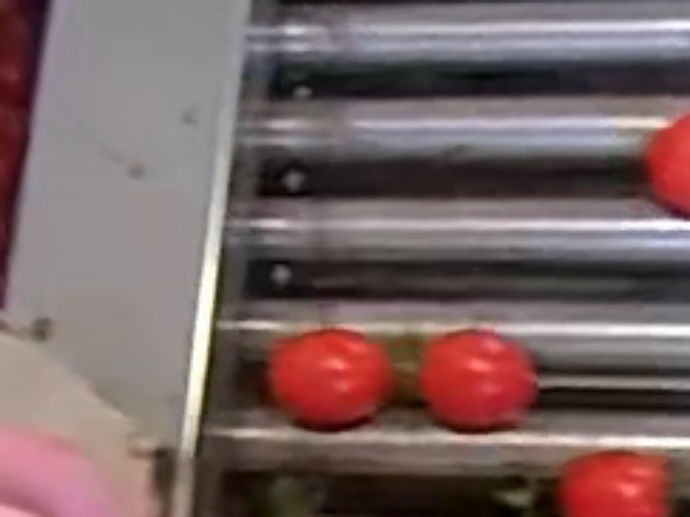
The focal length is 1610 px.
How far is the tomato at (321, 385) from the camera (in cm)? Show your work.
Edge pixels: (266, 378), (393, 378)
Actual size ≈ 3.6 cm
Size in pixels = 393 - 266 = 127 px
Depth = focal length × actual size / size in pixels = 1610 × 3.6 / 127 = 45.6 cm
